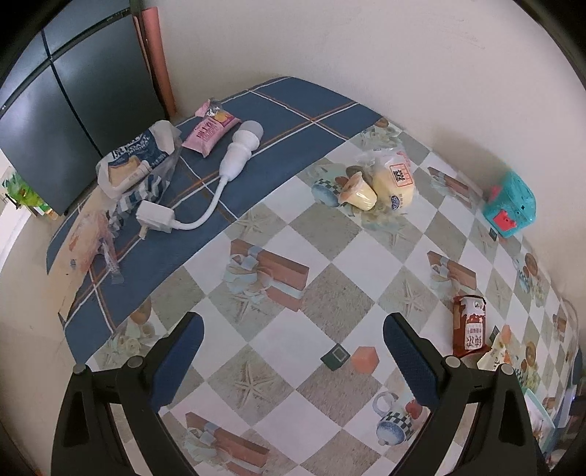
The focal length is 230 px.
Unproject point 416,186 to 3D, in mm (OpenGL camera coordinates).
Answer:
(193, 101, -300)

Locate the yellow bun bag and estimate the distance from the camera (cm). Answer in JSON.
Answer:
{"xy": [396, 179], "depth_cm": 24.0}

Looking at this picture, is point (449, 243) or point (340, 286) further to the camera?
point (449, 243)

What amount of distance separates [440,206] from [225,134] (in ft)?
1.21

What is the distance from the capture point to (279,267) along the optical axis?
24.1 cm

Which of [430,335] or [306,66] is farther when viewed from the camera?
[306,66]

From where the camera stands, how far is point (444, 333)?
0.690 feet

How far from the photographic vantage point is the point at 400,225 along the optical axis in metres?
0.27

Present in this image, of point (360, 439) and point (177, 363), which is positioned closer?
point (177, 363)

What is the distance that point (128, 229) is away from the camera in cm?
25.4

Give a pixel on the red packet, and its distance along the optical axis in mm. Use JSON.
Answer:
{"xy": [470, 325], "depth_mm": 189}

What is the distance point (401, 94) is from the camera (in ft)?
1.04

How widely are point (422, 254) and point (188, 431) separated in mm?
342

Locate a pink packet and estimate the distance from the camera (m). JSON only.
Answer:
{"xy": [212, 132], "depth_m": 0.297}

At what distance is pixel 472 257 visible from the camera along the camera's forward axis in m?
0.25

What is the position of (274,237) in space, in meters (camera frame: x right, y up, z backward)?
(-0.020, 0.017, -0.255)

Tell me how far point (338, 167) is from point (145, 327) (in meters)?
0.33

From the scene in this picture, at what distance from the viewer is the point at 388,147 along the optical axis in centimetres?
33.4

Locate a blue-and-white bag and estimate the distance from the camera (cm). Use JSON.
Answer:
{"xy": [137, 161], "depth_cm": 26.5}

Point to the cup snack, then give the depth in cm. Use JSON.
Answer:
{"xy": [359, 192], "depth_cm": 24.8}

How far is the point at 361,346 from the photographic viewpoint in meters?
0.21

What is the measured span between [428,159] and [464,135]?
95 mm

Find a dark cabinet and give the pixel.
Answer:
(66,95)
